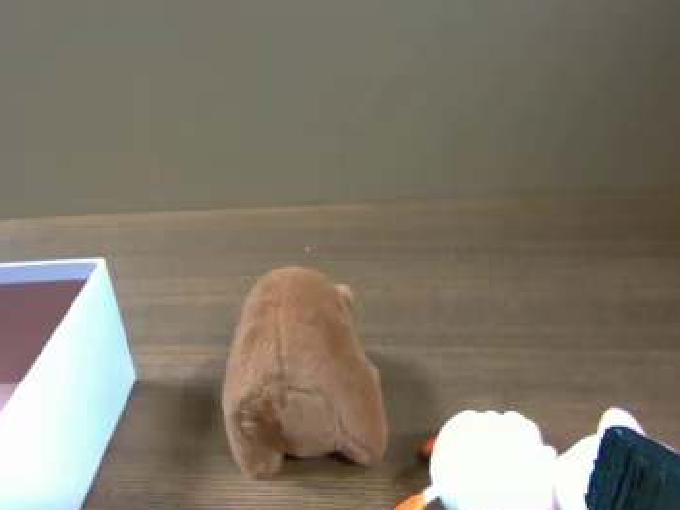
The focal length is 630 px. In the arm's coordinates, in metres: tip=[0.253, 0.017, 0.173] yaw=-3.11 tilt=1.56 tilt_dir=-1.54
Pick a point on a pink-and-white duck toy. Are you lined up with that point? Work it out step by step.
Pink-and-white duck toy: at (507, 485)
Where the gripper would land if it went straight down: below the image
Offset right in the image ≈ 0.074 m
Offset up in the image ≈ 0.120 m
Image right, in the arm's axes = (cos(yaw), sin(yaw)) = (cos(-3.11), sin(-3.11)) = (-1.000, -0.032)
Image up, in the arm's axes = (-sin(yaw), cos(yaw)) = (0.032, -1.000)
Move = offset right × image right + offset up × image up = 0.074 × (-1.000, -0.032) + 0.120 × (0.032, -1.000) = (-0.070, -0.122) m
Target = tip + move = (0.253, 0.017) + (-0.070, -0.122) = (0.183, -0.105) m
Length of the move = √((-0.070)² + (-0.122)²) = 0.141 m
Lined up (within 0.02 m)? 0.141 ≥ 0.02, so no
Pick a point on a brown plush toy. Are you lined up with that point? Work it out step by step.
Brown plush toy: at (300, 395)
Where the gripper would land if it went straight down: below the image
Offset right in the image ≈ -0.013 m
Offset up in the image ≈ 0.163 m
Image right, in the arm's axes = (cos(yaw), sin(yaw)) = (cos(-3.11), sin(-3.11)) = (-1.000, -0.032)
Image up, in the arm's axes = (-sin(yaw), cos(yaw)) = (0.032, -1.000)
Move = offset right × image right + offset up × image up = -0.013 × (-1.000, -0.032) + 0.163 × (0.032, -1.000) = (0.018, -0.163) m
Target = tip + move = (0.253, 0.017) + (0.018, -0.163) = (0.271, -0.146) m
Length of the move = √(0.018² + (-0.163)²) = 0.164 m
Lined up (within 0.02 m)? 0.164 ≥ 0.02, so no
